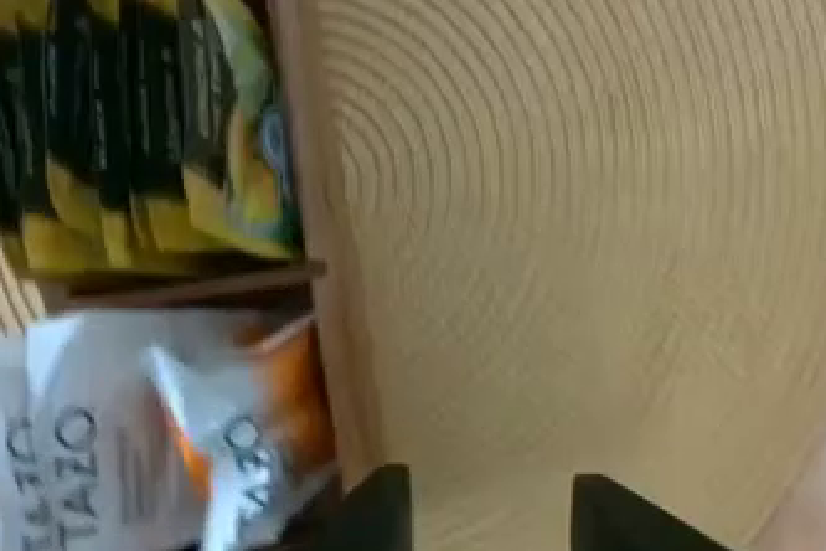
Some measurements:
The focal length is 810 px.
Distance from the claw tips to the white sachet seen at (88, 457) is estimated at 5 inches.
